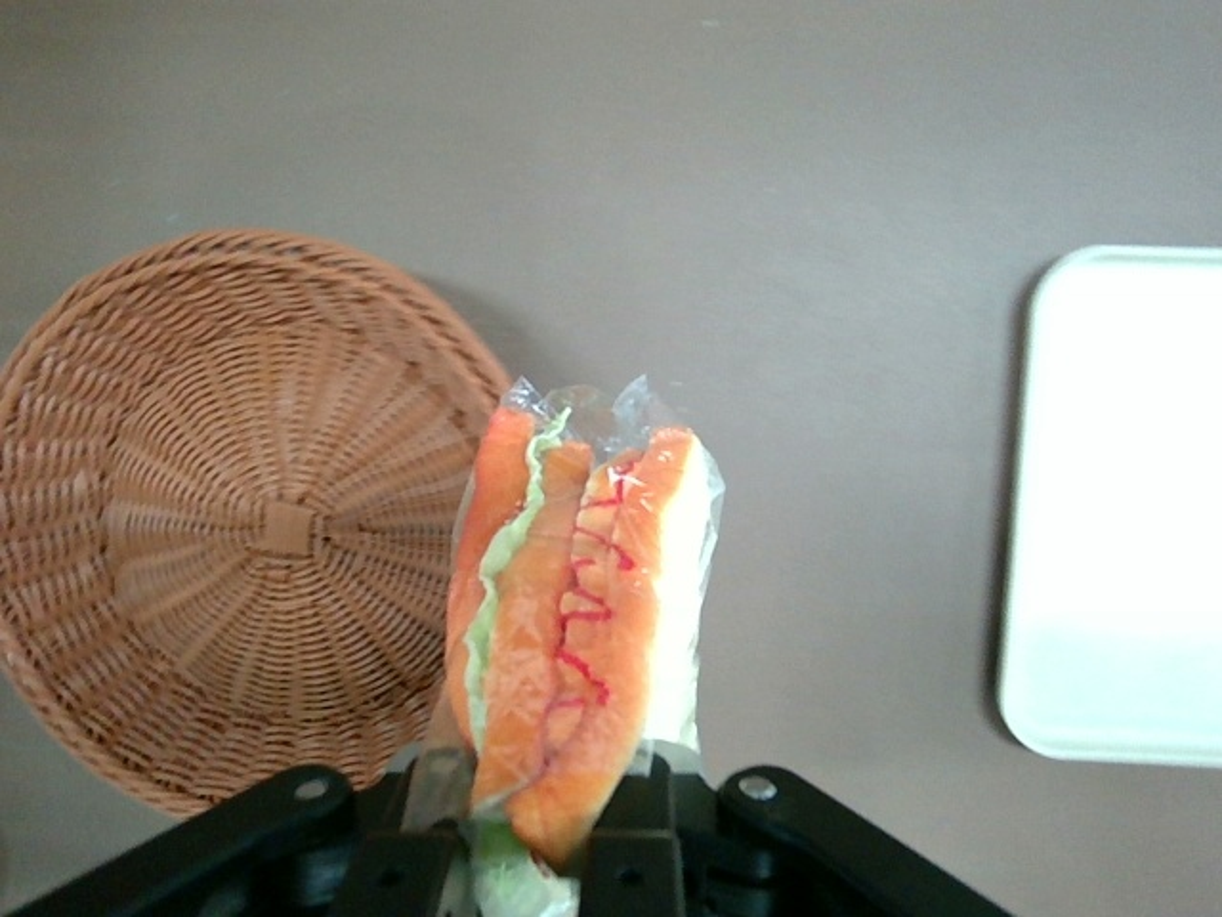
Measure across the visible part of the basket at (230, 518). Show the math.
Actual size ≈ 28.8 cm
Edges: (154, 807), (287, 235)
Size in the image = √((287 − 154)² + (807 − 235)²) = 587 px
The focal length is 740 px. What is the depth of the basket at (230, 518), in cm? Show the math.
Distance from the camera = focal length × actual size / size in the image = 740 × 28.8 / 587 = 36.3 cm
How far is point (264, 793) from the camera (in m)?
0.107
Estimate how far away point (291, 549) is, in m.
0.390
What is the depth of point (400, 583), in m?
0.391
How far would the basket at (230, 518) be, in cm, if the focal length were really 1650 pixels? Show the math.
Distance from the camera = focal length × actual size / size in the image = 1650 × 28.8 / 587 = 81.0 cm
